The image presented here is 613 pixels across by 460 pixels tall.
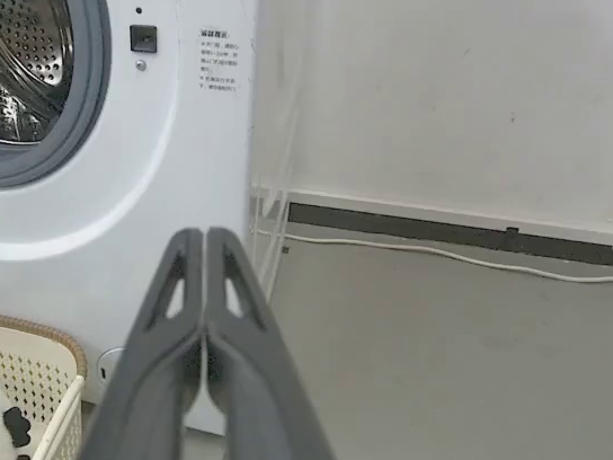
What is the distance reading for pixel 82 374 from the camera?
538 mm

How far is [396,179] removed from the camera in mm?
1050

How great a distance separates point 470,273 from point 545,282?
12.2 cm

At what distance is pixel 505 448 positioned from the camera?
2.428ft

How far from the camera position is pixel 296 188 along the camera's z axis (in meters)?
1.079

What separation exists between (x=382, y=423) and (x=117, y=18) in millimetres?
583

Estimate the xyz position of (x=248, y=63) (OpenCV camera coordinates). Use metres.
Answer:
(-0.043, -0.126, 0.415)

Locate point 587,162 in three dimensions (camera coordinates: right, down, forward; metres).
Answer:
(0.451, -0.112, 1.003)

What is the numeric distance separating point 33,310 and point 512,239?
2.750 ft

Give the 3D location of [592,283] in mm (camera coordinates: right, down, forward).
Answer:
(478, 89, 1053)

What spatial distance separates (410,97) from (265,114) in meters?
0.544

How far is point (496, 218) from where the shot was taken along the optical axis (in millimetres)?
1070

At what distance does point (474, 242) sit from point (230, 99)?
0.767 meters

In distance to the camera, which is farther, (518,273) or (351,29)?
(518,273)

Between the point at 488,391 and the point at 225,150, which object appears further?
the point at 488,391

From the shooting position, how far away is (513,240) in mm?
1085

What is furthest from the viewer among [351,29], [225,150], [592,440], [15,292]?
[351,29]

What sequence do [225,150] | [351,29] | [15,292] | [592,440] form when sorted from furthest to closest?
[351,29], [592,440], [15,292], [225,150]

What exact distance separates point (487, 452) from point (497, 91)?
547 millimetres

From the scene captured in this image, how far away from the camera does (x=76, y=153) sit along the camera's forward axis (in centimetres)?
50.0

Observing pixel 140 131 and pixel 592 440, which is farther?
pixel 592 440

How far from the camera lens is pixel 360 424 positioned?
742 millimetres

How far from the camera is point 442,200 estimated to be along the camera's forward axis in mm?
1063
